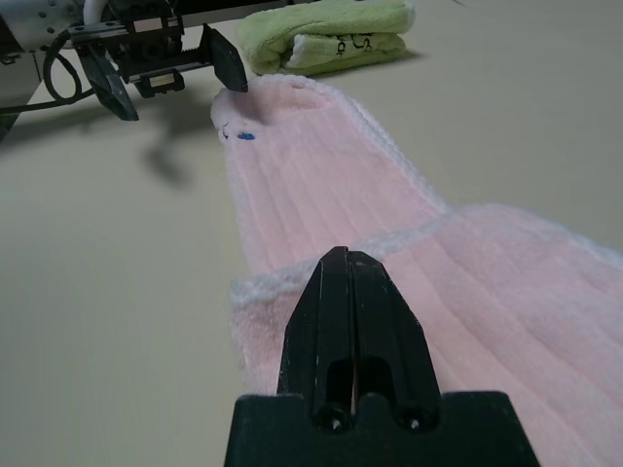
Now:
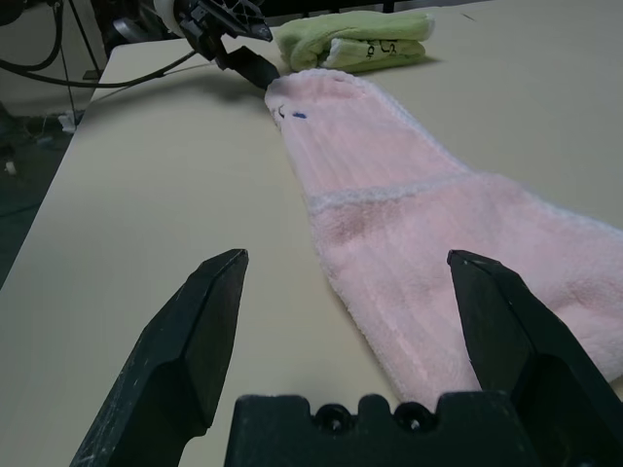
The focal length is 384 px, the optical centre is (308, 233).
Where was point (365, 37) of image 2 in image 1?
[334, 32]
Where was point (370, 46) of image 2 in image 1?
[340, 42]
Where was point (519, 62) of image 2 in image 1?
[513, 55]
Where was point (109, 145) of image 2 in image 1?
[19, 180]
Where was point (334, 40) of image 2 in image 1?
[297, 37]
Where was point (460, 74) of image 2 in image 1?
[446, 72]
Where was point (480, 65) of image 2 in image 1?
[469, 60]
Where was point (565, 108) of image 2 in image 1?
[566, 115]
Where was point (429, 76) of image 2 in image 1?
[410, 75]
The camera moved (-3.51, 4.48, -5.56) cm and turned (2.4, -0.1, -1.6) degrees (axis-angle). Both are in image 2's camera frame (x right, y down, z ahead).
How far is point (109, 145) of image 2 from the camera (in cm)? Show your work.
Match in image 1: (19, 180)
Lens distortion: small
Without the rotation = (19, 180) rotated by (-2.4, 0.1, 1.6) degrees = (23, 188)
Parallax in x = 23 - 109 = -86 px
Pixels from centre = 23 - 308 = -285 px
Depth = (focal length * move right - pixels from centre * move ahead) / parallax = (384 * (-3.51) - (-285) * (-5.56)) / (-86) = (-1347.84 - 1584.6) / (-86) = -2932.44 / (-86) = 34.1 cm
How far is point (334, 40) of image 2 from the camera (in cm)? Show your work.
Match in image 1: (297, 37)
Lens distortion: small
Without the rotation = (297, 37) rotated by (-2.4, 0.1, 1.6) degrees = (303, 57)
Parallax in x = 303 - 334 = -31 px
Pixels from centre = 303 - 308 = -5 px
Depth = (focal length * move right - pixels from centre * move ahead) / parallax = (384 * (-3.51) - (-5) * (-5.56)) / (-31) = (-1347.84 - 27.8) / (-31) = -1375.64 / (-31) = 44.4 cm
